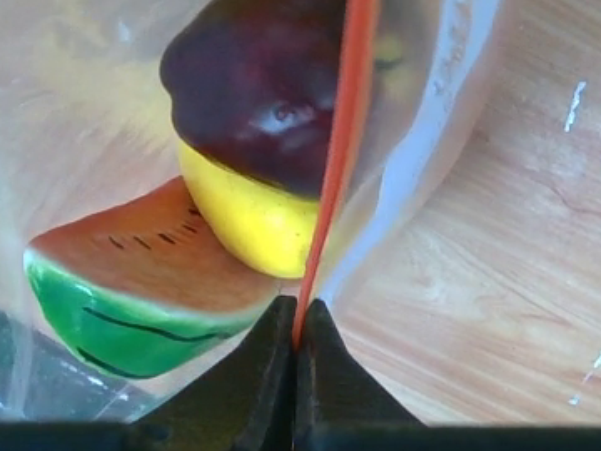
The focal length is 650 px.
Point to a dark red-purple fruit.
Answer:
(256, 84)

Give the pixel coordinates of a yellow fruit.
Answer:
(249, 207)

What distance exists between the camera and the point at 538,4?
1.030 feet

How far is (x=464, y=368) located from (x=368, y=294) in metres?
0.073

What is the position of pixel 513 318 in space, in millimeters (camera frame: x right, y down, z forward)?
(122, 53, 368)

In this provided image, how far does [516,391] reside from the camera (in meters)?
0.382

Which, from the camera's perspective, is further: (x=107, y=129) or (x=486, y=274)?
(x=107, y=129)

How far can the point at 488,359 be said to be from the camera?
38.1 centimetres

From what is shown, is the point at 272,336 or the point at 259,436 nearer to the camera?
the point at 259,436

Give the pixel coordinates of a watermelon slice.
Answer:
(132,293)

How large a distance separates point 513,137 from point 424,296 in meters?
0.105

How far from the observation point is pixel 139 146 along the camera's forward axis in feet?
1.418

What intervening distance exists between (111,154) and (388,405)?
0.391 metres

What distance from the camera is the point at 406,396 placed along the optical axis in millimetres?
403

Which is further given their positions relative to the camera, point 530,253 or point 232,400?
point 530,253

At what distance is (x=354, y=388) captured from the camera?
92 mm

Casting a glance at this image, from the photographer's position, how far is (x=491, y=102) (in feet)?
1.098

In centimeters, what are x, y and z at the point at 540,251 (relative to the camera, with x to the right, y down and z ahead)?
(13.2, 1.4, 35.2)

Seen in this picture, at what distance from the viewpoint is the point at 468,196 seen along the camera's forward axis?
0.353 m
